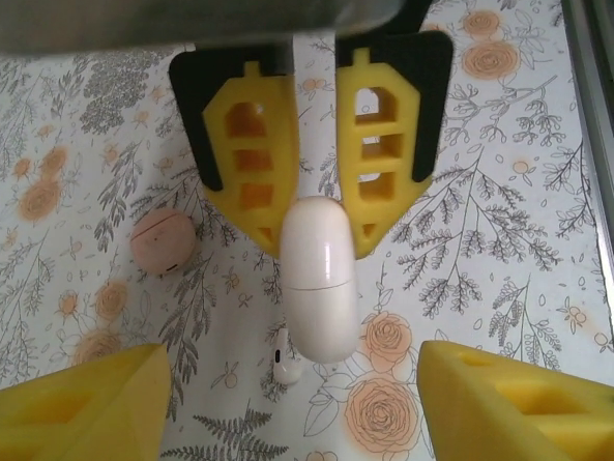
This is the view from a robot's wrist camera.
Q1. Gripper-frame vertical error to the earbud @ (288, 370)?
A1. Down 112 mm.

Q2. What side-to-side motion aligns the claw with the earbud @ (288, 370)?
A2. Left 1 mm.

